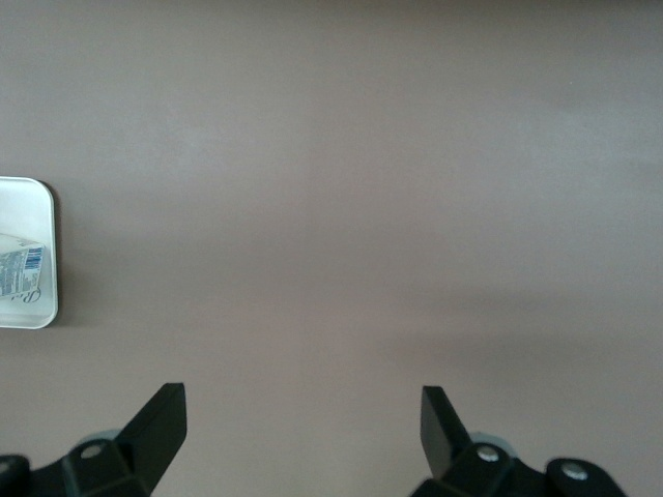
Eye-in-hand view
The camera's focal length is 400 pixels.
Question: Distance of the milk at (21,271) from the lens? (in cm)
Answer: 54.1 cm

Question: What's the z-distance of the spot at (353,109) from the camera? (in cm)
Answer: 55.1 cm

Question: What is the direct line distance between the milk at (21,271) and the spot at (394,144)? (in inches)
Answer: 21.3 in

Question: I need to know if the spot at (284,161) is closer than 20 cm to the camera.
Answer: no

